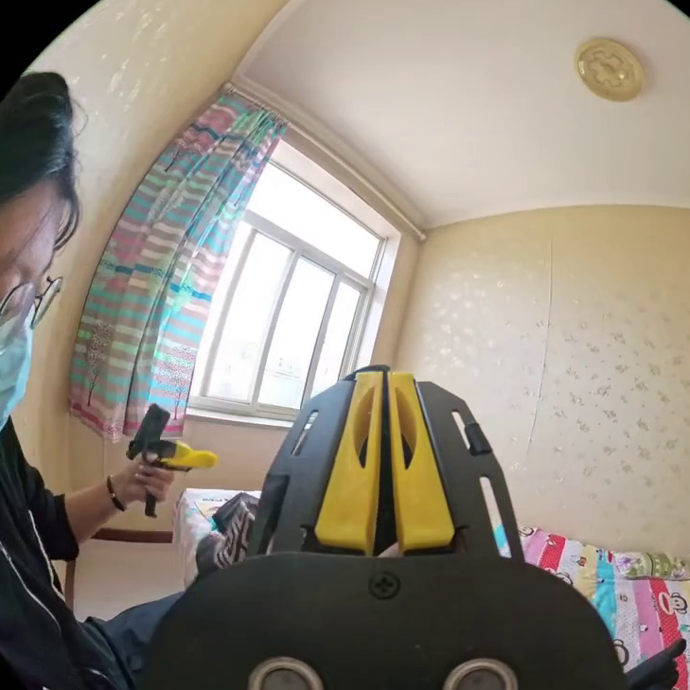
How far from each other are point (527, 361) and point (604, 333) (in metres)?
0.64

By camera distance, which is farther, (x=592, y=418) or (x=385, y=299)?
(x=385, y=299)

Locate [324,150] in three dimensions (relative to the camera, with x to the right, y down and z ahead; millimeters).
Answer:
(-223, -1620, 1927)

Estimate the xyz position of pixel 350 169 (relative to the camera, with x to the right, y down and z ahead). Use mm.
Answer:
(4, -1536, 2084)

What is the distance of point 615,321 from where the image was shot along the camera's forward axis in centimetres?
125.4

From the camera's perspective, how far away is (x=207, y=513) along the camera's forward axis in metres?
0.95

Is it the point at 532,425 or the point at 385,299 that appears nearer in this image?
the point at 532,425

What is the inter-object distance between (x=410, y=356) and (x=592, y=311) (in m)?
1.69

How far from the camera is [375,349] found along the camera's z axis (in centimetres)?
255.5

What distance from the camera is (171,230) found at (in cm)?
125.5

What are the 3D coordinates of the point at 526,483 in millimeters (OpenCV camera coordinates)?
(1269, 953, 1406)

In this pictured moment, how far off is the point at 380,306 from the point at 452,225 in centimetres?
123.1

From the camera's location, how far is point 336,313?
2.56 meters

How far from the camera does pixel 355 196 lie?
2253 mm

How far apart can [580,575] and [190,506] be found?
79.50 inches

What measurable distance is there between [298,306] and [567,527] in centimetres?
269.9

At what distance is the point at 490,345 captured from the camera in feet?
6.48

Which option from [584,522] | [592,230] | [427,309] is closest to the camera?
[584,522]

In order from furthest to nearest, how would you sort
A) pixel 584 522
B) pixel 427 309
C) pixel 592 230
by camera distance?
pixel 427 309 > pixel 592 230 > pixel 584 522

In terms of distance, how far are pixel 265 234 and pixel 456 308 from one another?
178.0 centimetres

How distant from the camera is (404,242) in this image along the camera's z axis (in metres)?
2.70

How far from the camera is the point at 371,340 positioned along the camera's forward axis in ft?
8.51

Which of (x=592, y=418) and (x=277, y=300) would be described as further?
(x=277, y=300)
